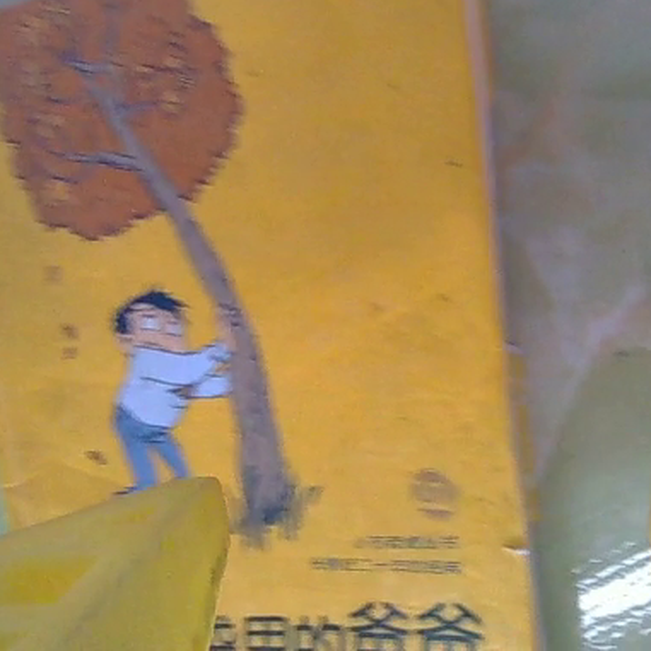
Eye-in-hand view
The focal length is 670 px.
The hand-frame displacement from the fingertips to the thick yellow-covered book @ (205, 163) is 4.5 cm to the left, 3.1 cm up and 5.6 cm forward.
